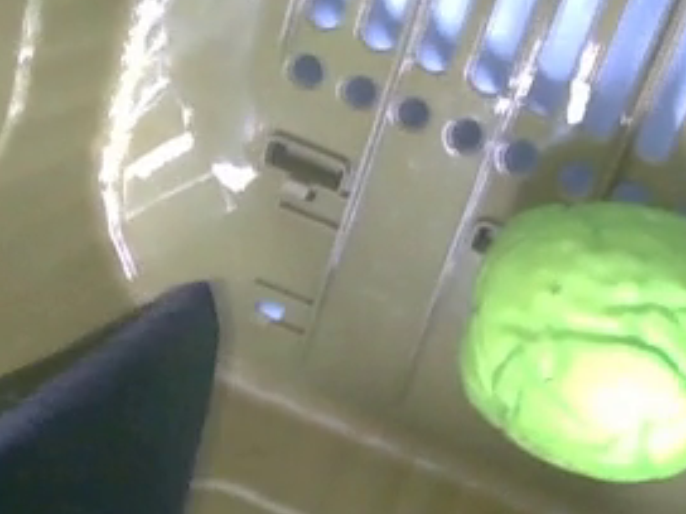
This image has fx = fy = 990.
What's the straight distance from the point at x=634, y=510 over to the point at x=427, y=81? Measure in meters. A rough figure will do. About 0.14 m.
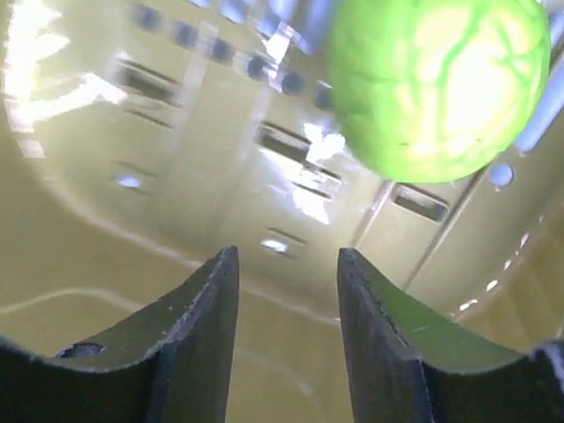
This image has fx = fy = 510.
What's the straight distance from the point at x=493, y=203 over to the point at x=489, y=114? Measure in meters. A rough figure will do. About 0.07 m.
